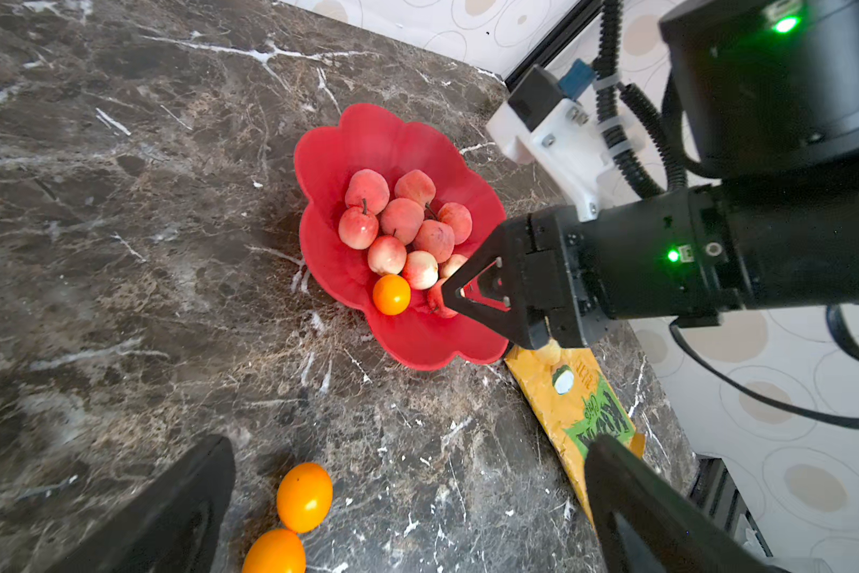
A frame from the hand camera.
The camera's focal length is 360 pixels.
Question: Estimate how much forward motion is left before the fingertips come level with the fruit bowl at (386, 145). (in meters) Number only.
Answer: 0.325

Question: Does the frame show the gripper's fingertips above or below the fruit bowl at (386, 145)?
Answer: below

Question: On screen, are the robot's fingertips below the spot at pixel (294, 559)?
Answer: no

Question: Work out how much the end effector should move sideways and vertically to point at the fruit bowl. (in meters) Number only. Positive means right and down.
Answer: (-0.023, -0.009)

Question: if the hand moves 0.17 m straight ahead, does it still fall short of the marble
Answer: no

